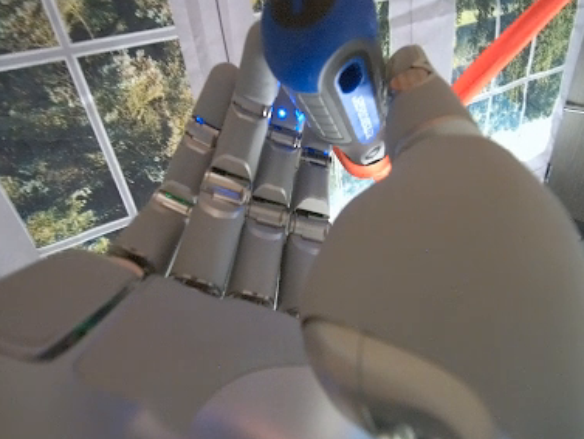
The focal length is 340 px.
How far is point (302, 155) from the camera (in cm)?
13.2
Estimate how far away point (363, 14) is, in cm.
8.5
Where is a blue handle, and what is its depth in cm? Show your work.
Pixel: (322, 56)
Edges: (272, 70), (381, 56)
Span in pixels = √((381 − 272)² + (70 − 56)²) = 110 px
True span ≈ 2.9 cm
Distance = focal length × true span / span in pixels = 340 × 2.9 / 110 = 9.0 cm
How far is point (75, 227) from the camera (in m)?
0.441
